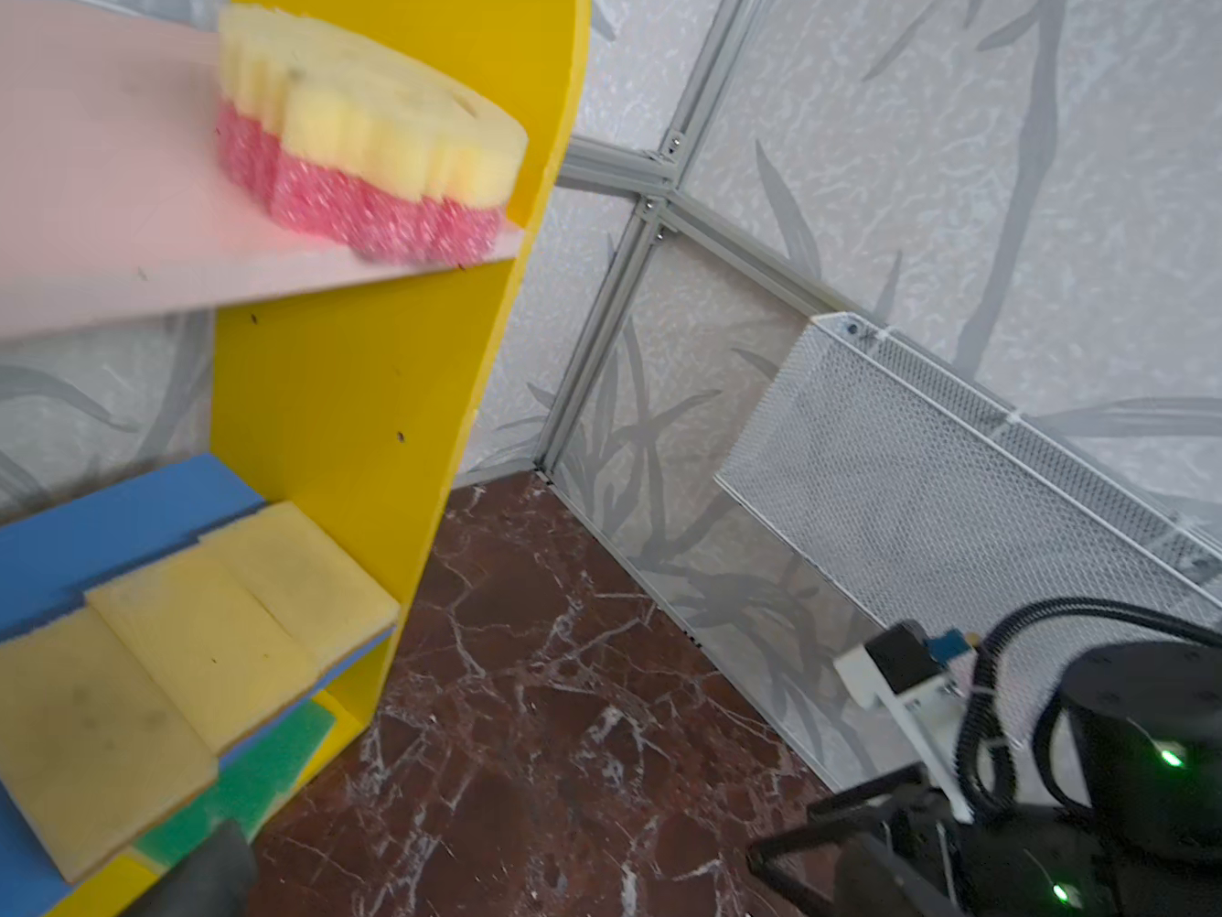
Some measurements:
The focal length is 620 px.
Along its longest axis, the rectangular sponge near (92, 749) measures 116 mm.
